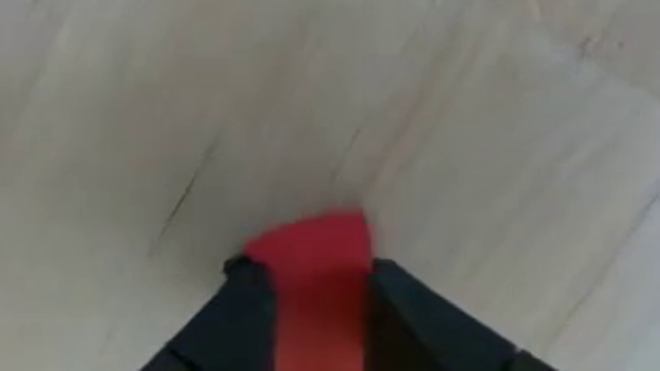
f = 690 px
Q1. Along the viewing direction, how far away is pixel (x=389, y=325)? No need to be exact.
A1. Around 80 mm.

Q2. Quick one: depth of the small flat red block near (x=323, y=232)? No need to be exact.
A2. Around 105 mm.

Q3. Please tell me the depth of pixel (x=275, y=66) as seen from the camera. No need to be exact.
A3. Around 100 mm.

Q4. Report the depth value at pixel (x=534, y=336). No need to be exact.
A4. Around 121 mm.

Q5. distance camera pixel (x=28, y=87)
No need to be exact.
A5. Around 94 mm.

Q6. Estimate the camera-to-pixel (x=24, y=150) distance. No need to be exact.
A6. Around 96 mm.

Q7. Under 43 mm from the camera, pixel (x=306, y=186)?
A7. Nope.

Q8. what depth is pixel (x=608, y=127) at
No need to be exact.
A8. Around 112 mm.

